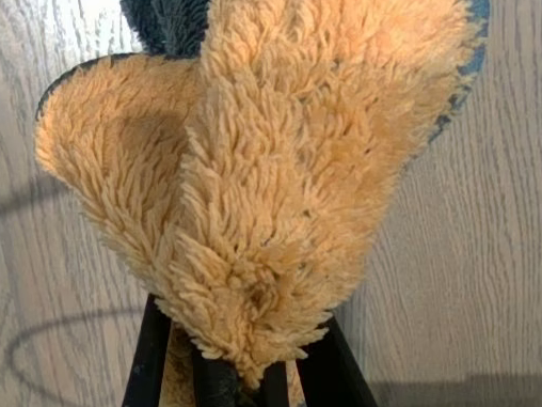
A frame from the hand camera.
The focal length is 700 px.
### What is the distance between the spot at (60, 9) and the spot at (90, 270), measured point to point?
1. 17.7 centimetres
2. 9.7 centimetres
1. 17.7 centimetres

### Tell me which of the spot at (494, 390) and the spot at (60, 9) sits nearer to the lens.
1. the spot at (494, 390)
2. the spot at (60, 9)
2. the spot at (60, 9)

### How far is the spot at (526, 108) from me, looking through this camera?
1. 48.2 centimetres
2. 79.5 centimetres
1. 48.2 centimetres

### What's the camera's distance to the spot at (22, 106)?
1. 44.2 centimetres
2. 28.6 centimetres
1. 44.2 centimetres

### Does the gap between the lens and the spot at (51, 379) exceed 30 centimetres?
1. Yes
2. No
1. Yes

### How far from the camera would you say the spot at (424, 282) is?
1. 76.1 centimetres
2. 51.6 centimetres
2. 51.6 centimetres

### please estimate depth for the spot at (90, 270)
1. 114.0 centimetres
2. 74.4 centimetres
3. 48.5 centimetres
3. 48.5 centimetres

